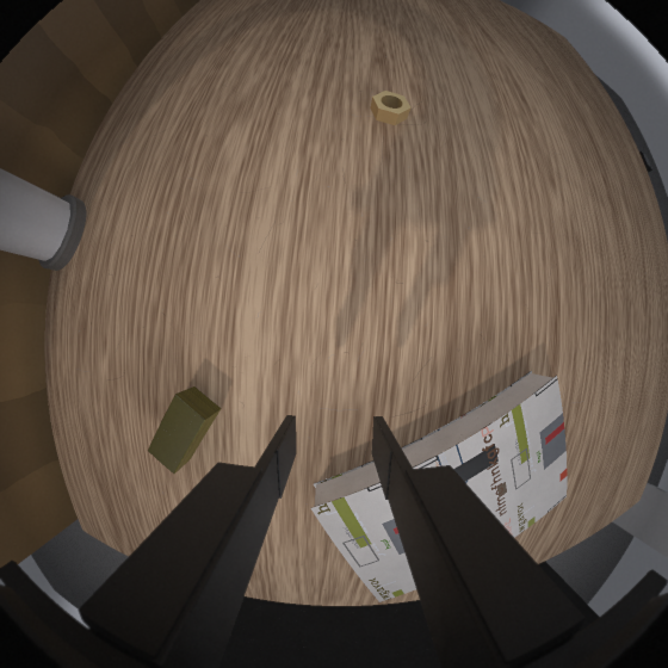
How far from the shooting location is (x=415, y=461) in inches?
6.64

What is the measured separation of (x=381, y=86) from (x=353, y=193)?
0.502 feet

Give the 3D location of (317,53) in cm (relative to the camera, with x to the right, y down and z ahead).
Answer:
(-1.9, -33.5, 19.1)

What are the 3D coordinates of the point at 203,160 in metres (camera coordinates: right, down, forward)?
(-0.120, -0.160, 0.190)

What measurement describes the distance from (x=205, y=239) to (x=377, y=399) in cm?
18.5

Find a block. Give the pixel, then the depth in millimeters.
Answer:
[183, 428], 160 millimeters

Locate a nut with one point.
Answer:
(389, 113)

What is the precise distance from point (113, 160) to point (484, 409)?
1.505 feet

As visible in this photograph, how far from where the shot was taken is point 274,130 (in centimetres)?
19.1

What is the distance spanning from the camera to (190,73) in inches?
7.40

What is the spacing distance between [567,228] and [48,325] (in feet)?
1.98

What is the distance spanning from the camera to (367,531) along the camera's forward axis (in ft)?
0.52

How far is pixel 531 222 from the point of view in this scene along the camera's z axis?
0.20 meters

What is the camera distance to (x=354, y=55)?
0.631ft

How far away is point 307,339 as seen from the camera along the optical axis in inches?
7.59

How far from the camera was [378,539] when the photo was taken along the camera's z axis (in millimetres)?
160

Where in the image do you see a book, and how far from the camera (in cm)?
[488, 457], 16.1 cm
